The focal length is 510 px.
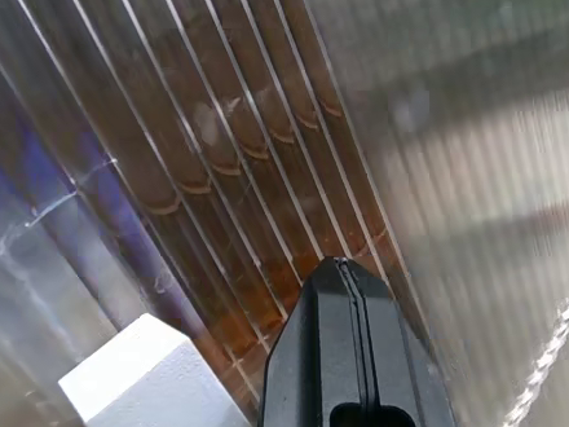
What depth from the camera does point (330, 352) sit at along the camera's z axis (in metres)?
0.076

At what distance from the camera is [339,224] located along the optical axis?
0.121 m

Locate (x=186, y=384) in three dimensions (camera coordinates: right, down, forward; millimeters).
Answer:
(-15, 27, 80)

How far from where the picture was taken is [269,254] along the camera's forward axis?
116mm

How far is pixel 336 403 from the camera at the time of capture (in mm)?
69

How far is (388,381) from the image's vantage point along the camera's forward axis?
0.238 feet

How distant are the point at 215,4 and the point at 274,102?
2.3cm

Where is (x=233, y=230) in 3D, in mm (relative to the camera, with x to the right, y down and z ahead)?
(-11, 4, 112)

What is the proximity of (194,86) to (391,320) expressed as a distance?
0.059 meters

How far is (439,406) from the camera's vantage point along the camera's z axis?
0.237ft

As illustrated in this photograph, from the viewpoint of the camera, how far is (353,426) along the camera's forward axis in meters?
0.070

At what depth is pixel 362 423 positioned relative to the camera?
7.0 cm

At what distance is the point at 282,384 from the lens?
0.245ft

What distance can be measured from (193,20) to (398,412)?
0.273 feet

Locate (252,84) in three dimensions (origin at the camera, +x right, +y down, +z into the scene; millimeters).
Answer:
(-6, -26, 106)
